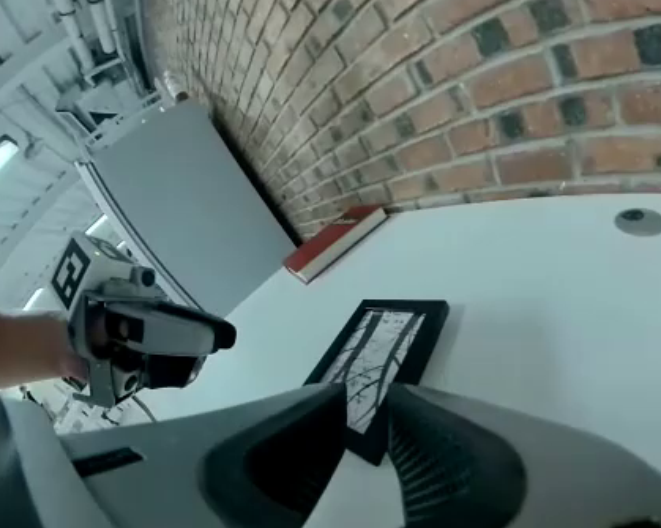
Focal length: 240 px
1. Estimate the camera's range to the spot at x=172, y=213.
87.7 cm
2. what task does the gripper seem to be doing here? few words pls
gripping a framed picture
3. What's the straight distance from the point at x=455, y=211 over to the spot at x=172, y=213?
98.5 cm
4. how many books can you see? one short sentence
There is one book.
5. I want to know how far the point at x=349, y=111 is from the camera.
45.0 cm
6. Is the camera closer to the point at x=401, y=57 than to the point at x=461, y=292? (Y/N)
N
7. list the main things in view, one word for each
book, frame, table, wall, gripper, hand
